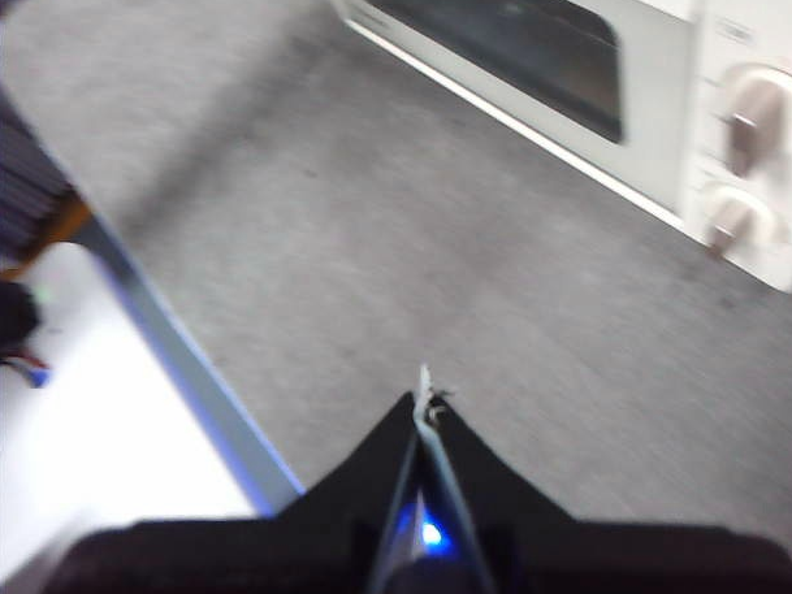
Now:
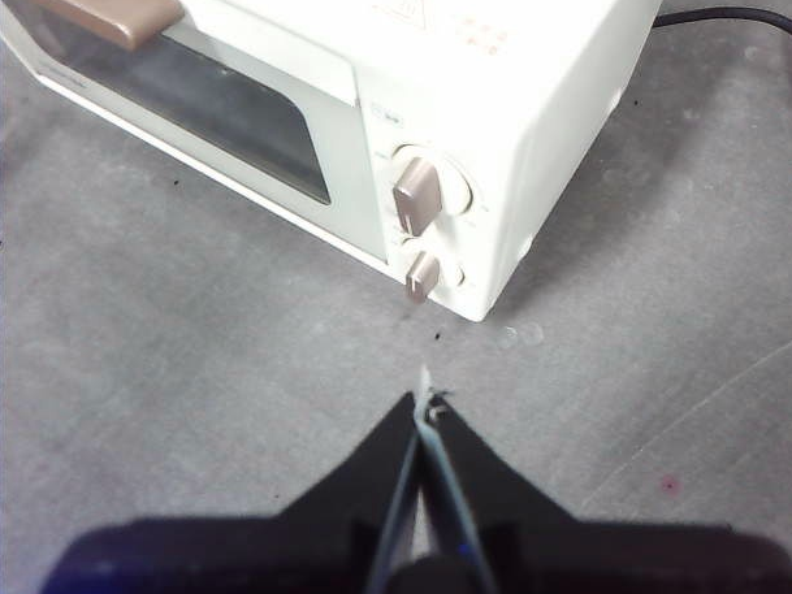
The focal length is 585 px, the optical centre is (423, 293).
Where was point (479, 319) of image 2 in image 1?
[791, 289]
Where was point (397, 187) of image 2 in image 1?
[734, 116]
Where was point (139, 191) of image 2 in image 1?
[427, 131]
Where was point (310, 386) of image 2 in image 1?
[574, 335]
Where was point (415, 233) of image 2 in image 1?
[741, 174]
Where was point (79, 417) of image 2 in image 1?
[365, 332]
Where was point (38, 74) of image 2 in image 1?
[346, 18]
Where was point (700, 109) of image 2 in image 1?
out of view
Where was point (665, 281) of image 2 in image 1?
out of view
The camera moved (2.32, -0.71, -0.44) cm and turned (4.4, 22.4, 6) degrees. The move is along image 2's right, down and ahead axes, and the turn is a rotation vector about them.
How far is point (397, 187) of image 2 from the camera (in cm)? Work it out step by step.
Match in image 1: (734, 116)
Lens distortion: small
With the camera's turn undone = (734, 116) rotated by (-4.4, -22.4, -6) degrees = (463, 164)
Parallax in x = 463 - 397 = 66 px
Pixels from centre = 463 - 423 = 40 px
Depth = (focal length · move right - pixels from centre · move ahead) / parallax = (585 · 2.32 - 40 · (-0.44)) / 66 = (1357.2 - (-17.6)) / 66 = 1374.8 / 66 = 20.8 cm
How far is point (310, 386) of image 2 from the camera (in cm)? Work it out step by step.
Match in image 1: (574, 335)
Lens distortion: small
With the camera's turn undone = (574, 335) rotated by (-4.4, -22.4, -6) degrees = (348, 376)
Parallax in x = 348 - 310 = 38 px
Pixels from centre = 348 - 423 = -75 px
Depth = (focal length · move right - pixels from centre · move ahead) / parallax = (585 · 2.32 - (-75) · (-0.44)) / 38 = (1357.2 - 33) / 38 = 1324.2 / 38 = 34.8 cm
